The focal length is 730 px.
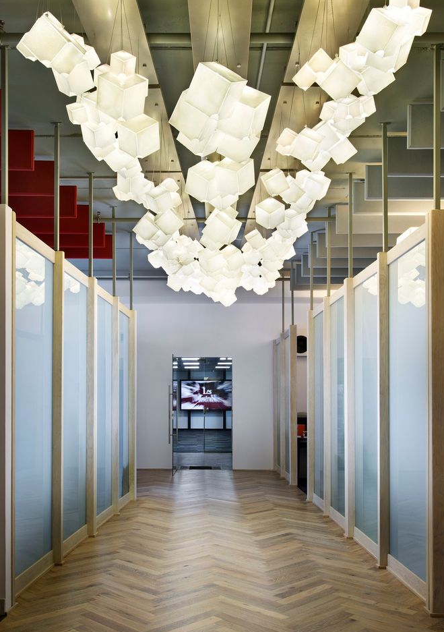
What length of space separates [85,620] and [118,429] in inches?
201

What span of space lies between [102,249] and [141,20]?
764 centimetres

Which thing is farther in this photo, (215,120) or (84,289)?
(84,289)

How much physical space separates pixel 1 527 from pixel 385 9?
3963mm

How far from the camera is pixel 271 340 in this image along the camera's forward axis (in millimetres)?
16347

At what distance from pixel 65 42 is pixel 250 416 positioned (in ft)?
44.5

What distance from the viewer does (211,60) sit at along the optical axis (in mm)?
4506

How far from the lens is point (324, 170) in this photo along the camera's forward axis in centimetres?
863

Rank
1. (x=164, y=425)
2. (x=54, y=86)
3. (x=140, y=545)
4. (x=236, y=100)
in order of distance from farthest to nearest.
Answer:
(x=164, y=425) → (x=140, y=545) → (x=54, y=86) → (x=236, y=100)

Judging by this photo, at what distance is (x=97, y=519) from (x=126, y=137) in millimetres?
6189

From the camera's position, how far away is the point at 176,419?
16251 millimetres

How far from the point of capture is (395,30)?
280 centimetres

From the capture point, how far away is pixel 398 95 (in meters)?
6.40

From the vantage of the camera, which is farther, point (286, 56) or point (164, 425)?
point (164, 425)

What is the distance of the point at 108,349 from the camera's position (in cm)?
950

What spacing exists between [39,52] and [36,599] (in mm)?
4082

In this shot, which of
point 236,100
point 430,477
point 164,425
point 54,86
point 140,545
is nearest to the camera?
point 236,100

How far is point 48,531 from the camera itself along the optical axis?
6459mm

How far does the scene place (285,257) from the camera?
679 cm

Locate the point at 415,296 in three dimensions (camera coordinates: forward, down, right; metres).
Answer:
(5.67, -0.15, 1.50)

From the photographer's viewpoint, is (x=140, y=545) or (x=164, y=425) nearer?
(x=140, y=545)

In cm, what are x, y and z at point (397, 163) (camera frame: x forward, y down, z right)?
(719, -150, 173)

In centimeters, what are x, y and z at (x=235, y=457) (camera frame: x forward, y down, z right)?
(1588, 306, 29)
